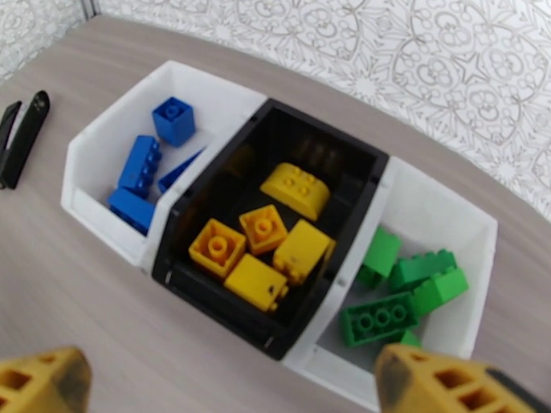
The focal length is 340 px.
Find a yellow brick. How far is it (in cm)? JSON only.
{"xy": [254, 281], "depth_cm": 25.0}
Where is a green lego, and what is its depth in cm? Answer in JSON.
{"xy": [365, 323], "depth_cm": 24.4}
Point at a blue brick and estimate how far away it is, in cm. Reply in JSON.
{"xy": [173, 118], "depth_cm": 33.8}
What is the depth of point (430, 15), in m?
0.287
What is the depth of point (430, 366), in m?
0.070
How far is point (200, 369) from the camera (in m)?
0.245
